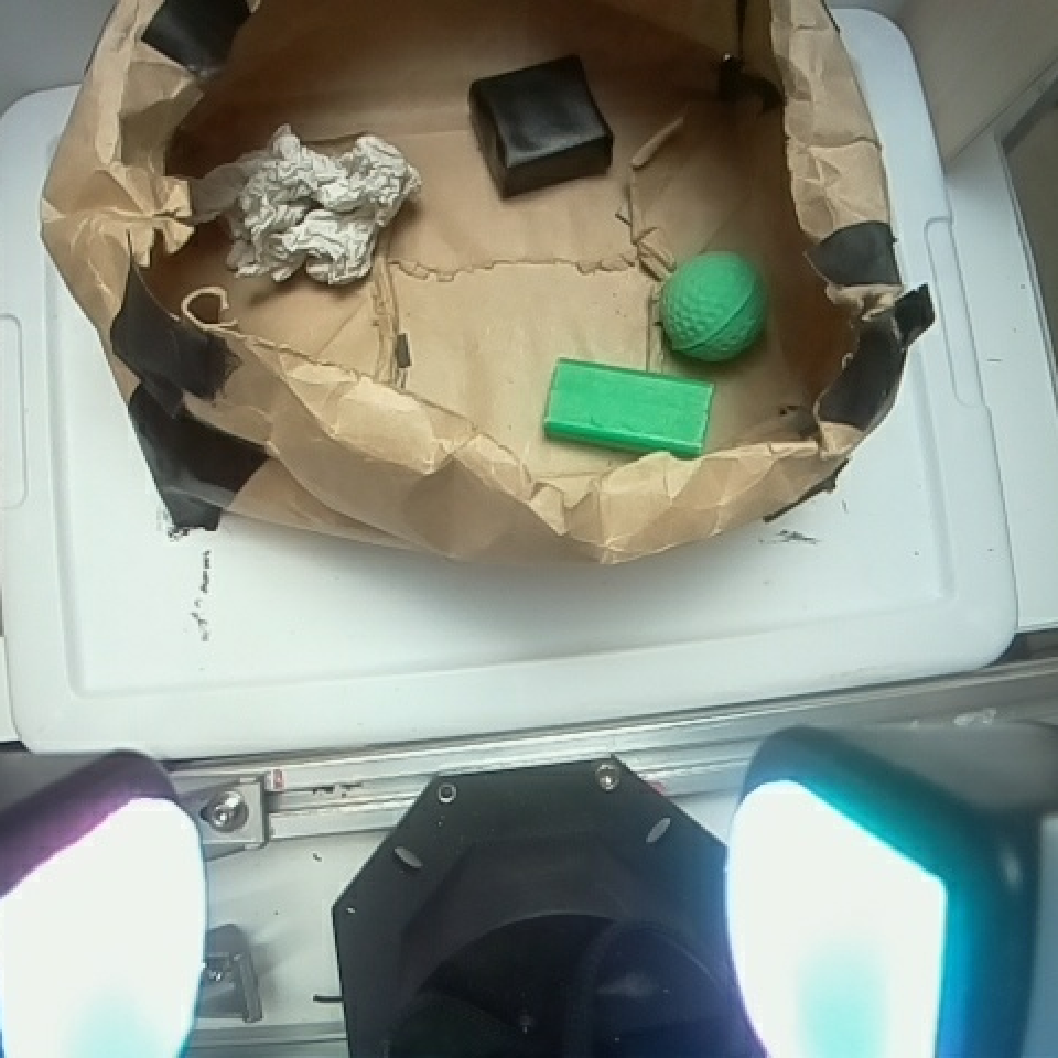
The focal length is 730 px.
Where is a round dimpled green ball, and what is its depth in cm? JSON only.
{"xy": [713, 296], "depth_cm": 27.1}
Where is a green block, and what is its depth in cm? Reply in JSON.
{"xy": [605, 406], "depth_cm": 28.5}
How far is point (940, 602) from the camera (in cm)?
29.5
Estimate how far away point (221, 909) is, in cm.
28.4
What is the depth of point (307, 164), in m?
0.280
